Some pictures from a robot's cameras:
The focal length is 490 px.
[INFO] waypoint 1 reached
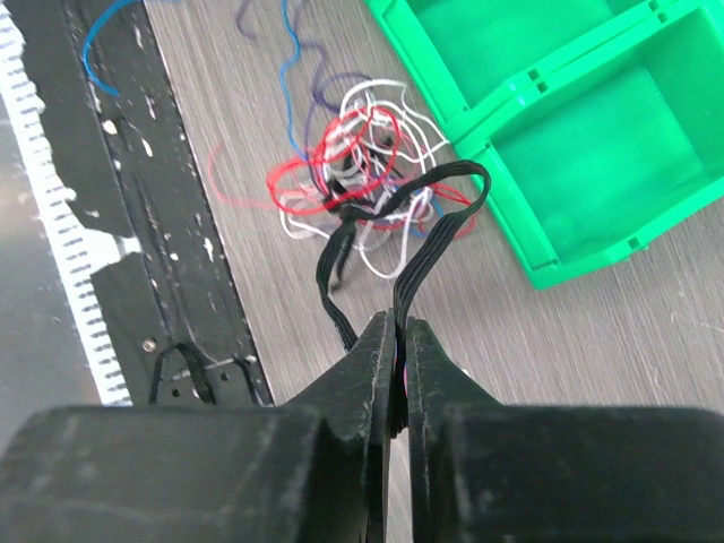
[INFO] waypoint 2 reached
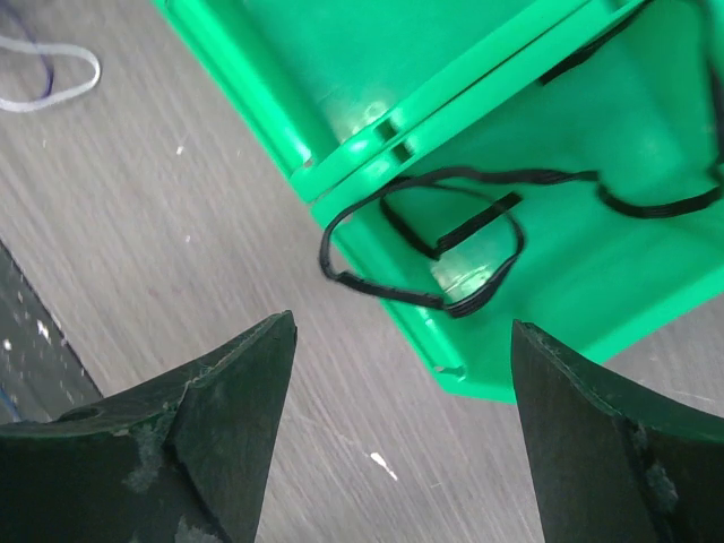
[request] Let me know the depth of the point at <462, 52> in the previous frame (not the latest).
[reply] 37 cm
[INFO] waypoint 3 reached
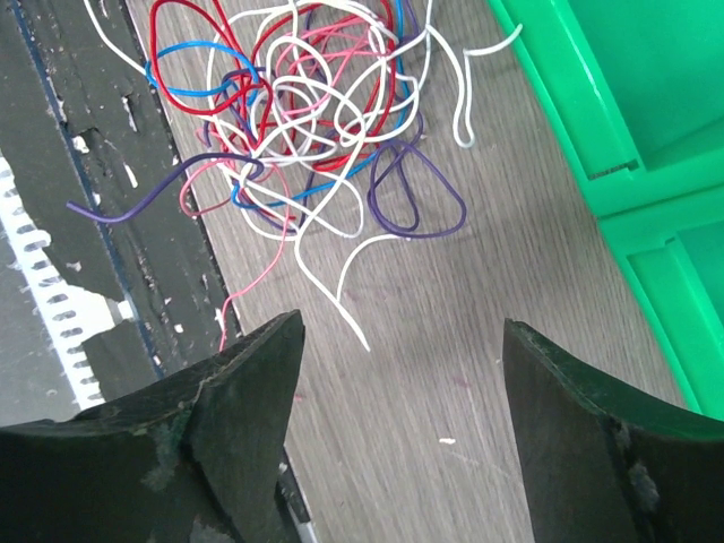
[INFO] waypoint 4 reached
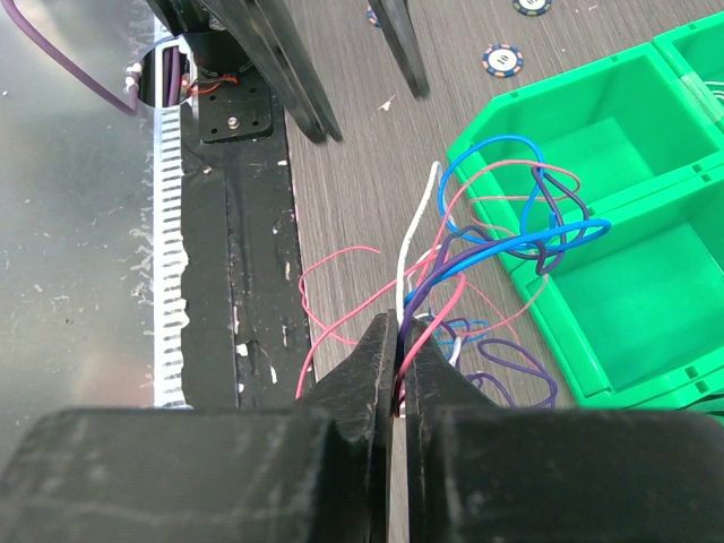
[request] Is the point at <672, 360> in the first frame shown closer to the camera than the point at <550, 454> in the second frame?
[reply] no
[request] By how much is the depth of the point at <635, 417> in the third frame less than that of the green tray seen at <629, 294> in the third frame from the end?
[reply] 13 cm
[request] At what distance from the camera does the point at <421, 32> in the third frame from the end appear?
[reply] 24 cm
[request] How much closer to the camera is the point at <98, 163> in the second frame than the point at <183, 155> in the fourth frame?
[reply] 20 cm
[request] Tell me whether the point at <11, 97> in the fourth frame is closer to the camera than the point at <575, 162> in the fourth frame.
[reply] no
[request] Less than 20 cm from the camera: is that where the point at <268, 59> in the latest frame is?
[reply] yes
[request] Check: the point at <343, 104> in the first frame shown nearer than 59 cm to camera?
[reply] yes
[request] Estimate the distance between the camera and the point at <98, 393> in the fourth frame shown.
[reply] 41 cm
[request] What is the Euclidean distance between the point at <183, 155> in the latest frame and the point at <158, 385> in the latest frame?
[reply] 22 cm
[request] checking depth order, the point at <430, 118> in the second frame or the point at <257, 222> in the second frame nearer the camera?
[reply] the point at <430, 118> in the second frame
